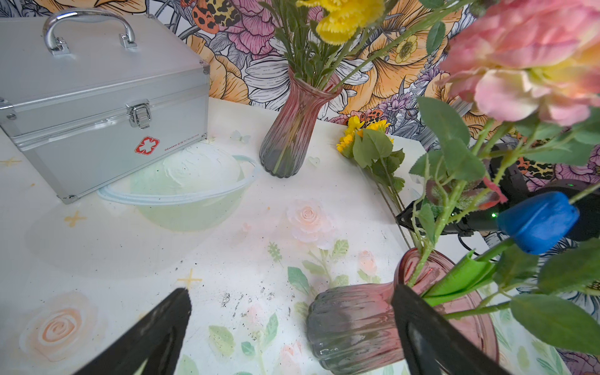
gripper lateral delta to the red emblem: Left by 243 millimeters
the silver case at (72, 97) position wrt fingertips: Left by 247 millimeters; up by 61 millimeters; forward by 186 millimeters
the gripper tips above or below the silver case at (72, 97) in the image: Below
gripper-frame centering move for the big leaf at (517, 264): Right by 181 millimeters; down by 45 millimeters
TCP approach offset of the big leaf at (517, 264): 61 millimeters
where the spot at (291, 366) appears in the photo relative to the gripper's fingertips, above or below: Below
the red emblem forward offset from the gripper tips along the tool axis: 280 millimeters
